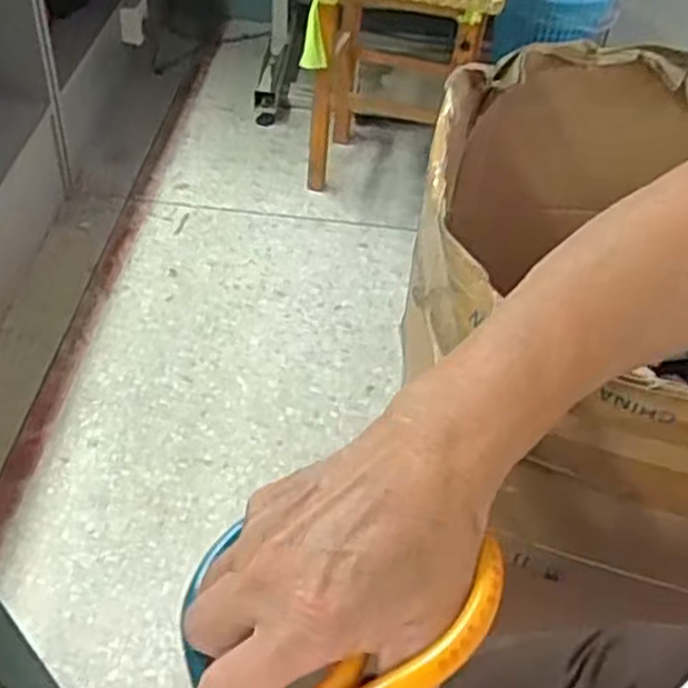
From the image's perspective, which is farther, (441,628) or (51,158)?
(51,158)

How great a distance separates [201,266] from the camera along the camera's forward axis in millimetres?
1605

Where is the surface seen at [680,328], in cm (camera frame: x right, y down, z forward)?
(13.8, -0.7, 35.2)

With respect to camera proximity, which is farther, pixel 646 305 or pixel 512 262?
pixel 512 262

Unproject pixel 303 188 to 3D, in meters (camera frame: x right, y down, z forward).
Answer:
(-0.087, -0.338, 1.792)

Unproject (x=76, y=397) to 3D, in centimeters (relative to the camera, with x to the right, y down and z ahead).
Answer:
(-44.6, 8.9, 136.8)

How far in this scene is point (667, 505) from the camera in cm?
72.4

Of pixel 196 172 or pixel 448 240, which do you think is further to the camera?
pixel 196 172

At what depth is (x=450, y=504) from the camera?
0.30 metres

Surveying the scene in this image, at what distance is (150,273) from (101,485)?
47.9cm

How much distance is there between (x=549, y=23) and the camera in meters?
1.75

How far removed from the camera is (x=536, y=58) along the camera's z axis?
0.97 m

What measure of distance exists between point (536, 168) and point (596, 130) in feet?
0.28

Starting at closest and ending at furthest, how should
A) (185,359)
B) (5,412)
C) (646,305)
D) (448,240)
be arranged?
(646,305) < (448,240) < (5,412) < (185,359)

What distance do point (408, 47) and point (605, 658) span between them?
5.908ft

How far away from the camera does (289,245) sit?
165.6 centimetres

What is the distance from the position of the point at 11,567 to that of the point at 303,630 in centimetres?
99.1

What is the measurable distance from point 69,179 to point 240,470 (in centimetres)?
83.2

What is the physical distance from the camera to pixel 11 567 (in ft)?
3.71

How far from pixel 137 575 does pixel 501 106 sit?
2.566 ft

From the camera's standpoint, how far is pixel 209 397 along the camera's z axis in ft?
4.52

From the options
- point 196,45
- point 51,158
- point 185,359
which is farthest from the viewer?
point 196,45

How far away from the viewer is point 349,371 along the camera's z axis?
1.43 metres
